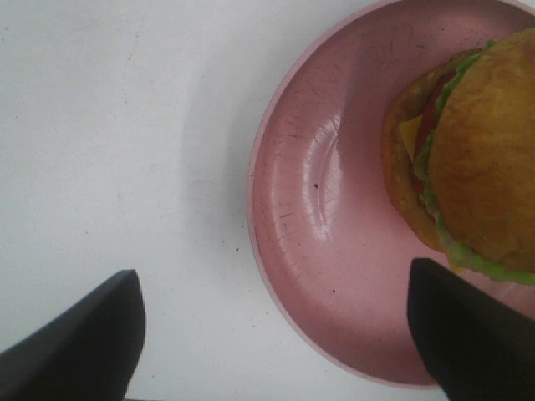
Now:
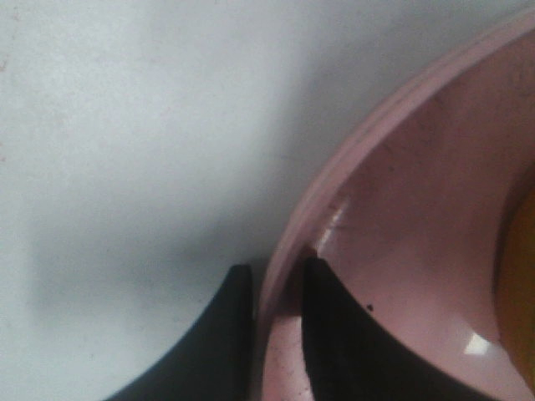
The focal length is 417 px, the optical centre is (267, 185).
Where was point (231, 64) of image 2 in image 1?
[230, 61]
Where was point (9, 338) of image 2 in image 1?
[122, 205]
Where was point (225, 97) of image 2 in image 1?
[228, 76]
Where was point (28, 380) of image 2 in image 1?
[128, 232]
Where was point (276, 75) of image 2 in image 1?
[251, 65]
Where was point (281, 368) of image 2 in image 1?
[264, 221]
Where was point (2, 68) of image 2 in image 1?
[132, 65]
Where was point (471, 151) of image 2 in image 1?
[348, 98]
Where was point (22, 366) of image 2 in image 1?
[126, 223]
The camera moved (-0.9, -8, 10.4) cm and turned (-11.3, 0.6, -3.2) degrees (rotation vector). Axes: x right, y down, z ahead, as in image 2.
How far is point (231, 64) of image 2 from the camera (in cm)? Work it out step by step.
Match in image 1: (230, 61)
Lens distortion: small
With the camera's turn undone = (230, 61) rotated by (11.3, -0.6, 3.2) degrees = (232, -38)
Parallax in y = -38 - 64 = -102 px
Pixels from centre = -38 - 185 = -223 px
Depth = (focal length × move down - pixels from centre × move ahead) / parallax = (417 × (-8) - (-223) × 10.4) / (-102) = (-3336 - (-2319.2)) / (-102) = -1016.8 / (-102) = 10.0 cm
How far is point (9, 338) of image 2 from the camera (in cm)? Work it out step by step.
Match in image 1: (122, 205)
Lens distortion: small
With the camera's turn undone = (122, 205) rotated by (11.3, -0.6, 3.2) degrees = (117, 114)
Parallax in y = 114 - 338 = -224 px
Pixels from centre = 114 - 185 = -71 px
Depth = (focal length × move down - pixels from centre × move ahead) / parallax = (417 × (-8) - (-71) × 10.4) / (-224) = (-3336 - (-738.4)) / (-224) = -2597.6 / (-224) = 11.6 cm
